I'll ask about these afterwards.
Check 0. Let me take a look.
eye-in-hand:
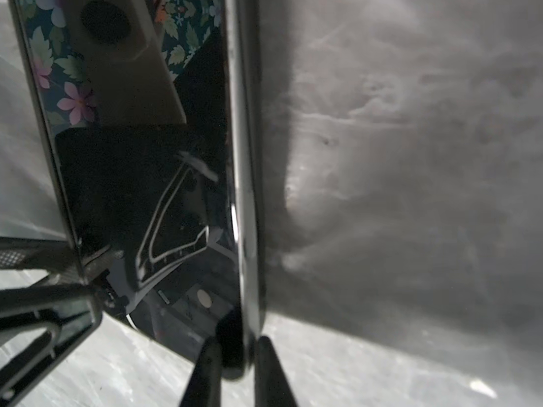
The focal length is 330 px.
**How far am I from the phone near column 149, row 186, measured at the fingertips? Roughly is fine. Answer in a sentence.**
From the fingertips, the distance to the phone near column 149, row 186 comes to 5 centimeters.

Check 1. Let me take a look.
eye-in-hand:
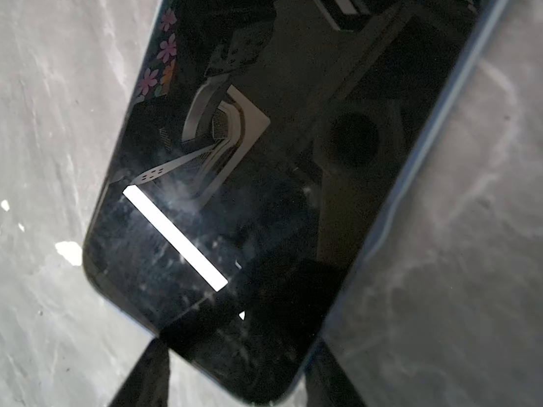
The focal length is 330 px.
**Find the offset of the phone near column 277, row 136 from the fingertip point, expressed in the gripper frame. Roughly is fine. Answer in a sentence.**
My fingers reach the phone near column 277, row 136 once I move 1 centimeter right, 6 centimeters up and 1 centimeter forward.

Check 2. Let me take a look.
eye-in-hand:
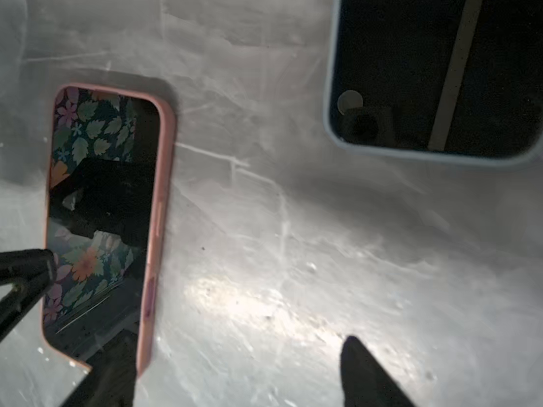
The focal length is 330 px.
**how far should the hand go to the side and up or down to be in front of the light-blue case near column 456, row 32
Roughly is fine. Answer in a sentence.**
The in-plane displacement between the gripper axis and the light-blue case near column 456, row 32 amounts to 8 centimeters right and 7 centimeters up.

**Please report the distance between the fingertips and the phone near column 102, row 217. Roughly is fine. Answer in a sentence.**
From the end effector fingertips to the phone near column 102, row 217 it is 12 centimeters.

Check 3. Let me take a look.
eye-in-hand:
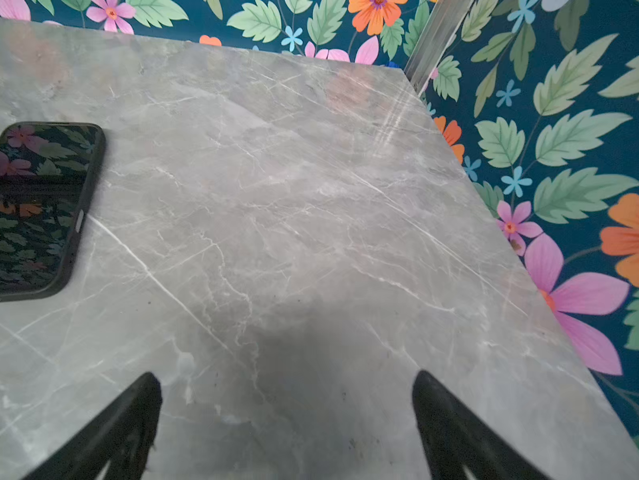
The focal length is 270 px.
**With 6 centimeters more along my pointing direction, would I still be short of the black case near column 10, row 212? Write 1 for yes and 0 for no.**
1

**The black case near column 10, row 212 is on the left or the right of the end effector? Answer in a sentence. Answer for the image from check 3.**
Aligning the TCP with the black case near column 10, row 212 requires a shift to the left.

